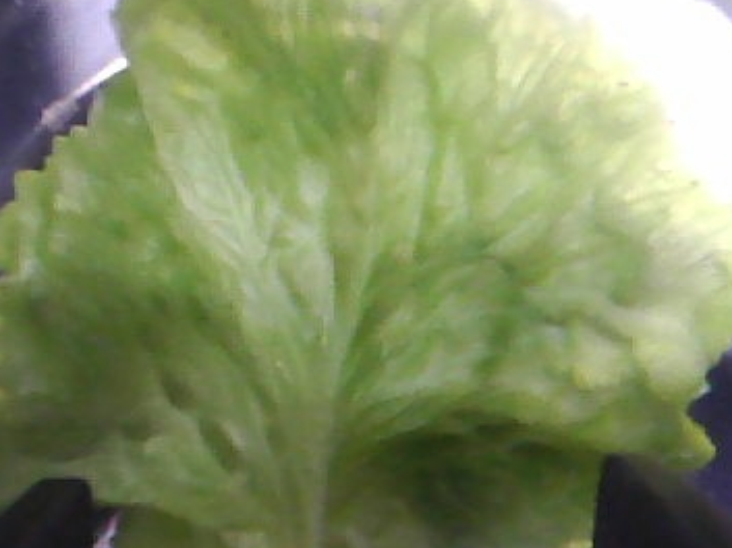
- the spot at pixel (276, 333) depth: 14.0 cm
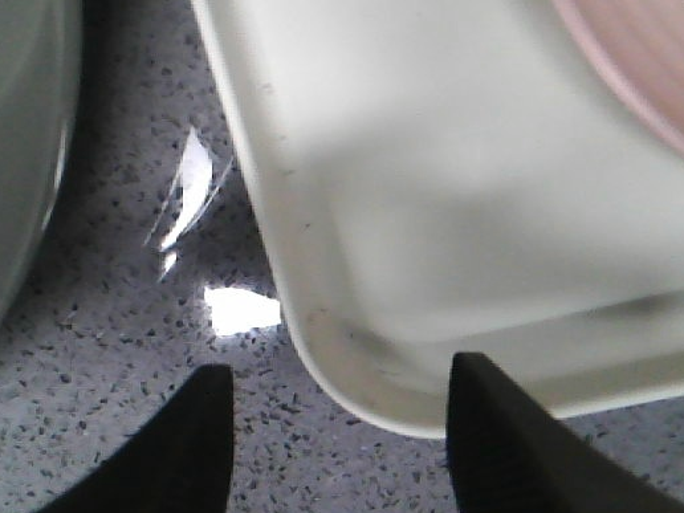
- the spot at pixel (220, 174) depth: 16.1 cm
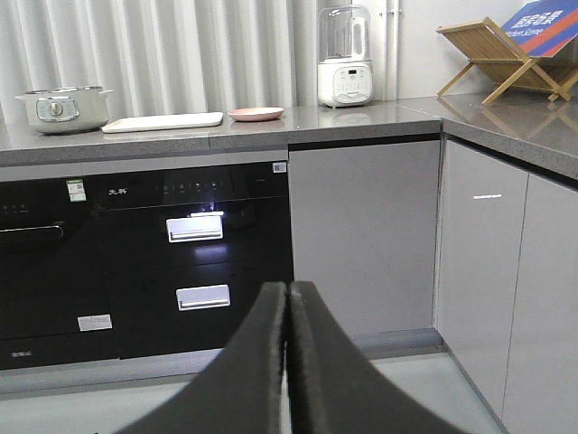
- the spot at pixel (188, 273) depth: 143.0 cm
